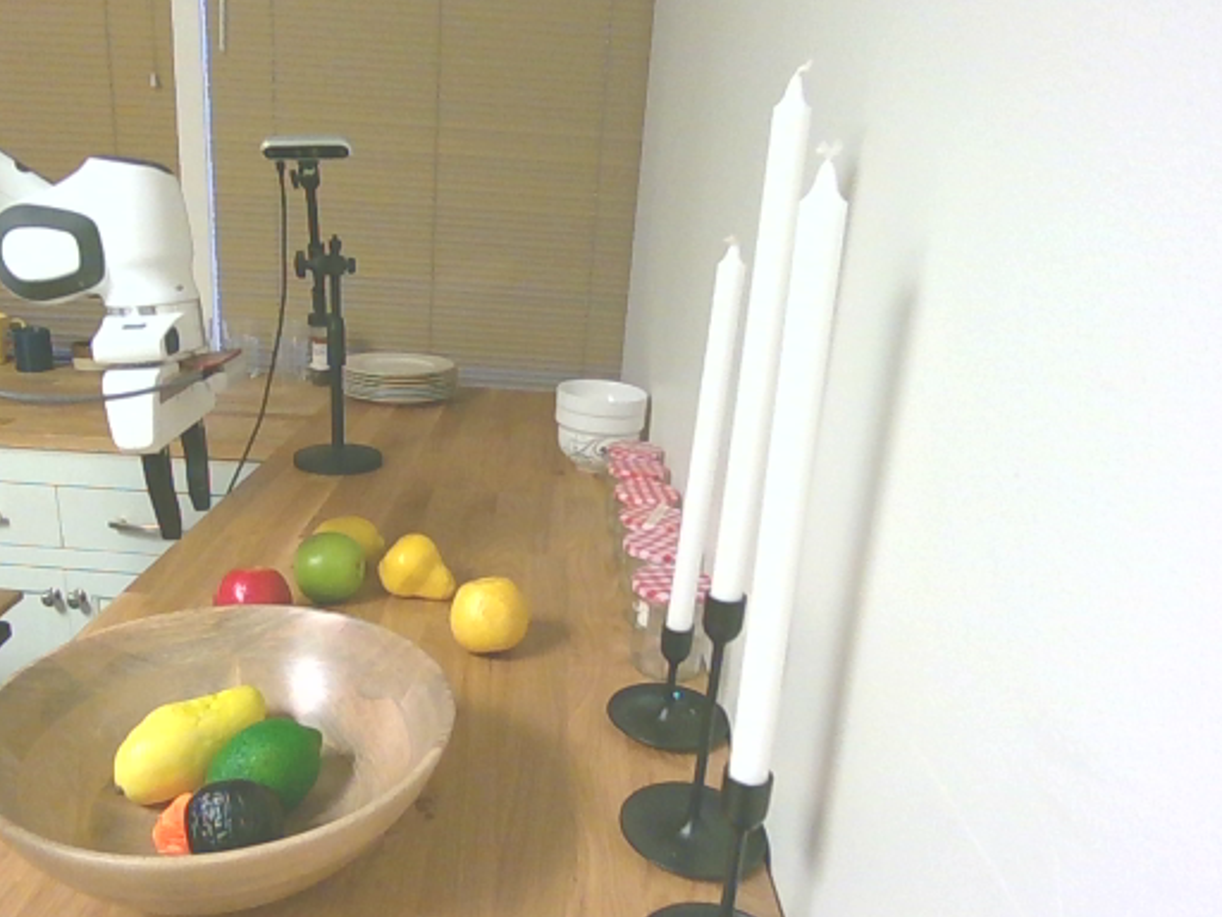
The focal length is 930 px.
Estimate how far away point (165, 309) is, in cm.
83.9
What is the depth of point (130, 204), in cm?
80.9
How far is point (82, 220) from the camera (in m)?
0.806
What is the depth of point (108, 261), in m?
0.825
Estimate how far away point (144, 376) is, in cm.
80.2
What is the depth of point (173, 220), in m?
0.830
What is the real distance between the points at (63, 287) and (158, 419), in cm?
14.3
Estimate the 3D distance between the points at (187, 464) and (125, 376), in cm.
17.4
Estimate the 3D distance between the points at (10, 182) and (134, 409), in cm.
30.1
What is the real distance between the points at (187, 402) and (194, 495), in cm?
11.5
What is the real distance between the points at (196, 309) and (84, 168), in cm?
14.8
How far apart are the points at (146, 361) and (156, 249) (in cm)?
10.3
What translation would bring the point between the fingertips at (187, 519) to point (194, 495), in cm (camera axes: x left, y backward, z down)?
0.3, -3.5, -2.4
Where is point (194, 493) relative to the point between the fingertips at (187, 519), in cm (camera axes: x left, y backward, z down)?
0.3, -3.4, -2.7
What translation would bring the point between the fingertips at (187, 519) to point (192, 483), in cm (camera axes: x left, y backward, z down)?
0.5, -3.1, -3.6
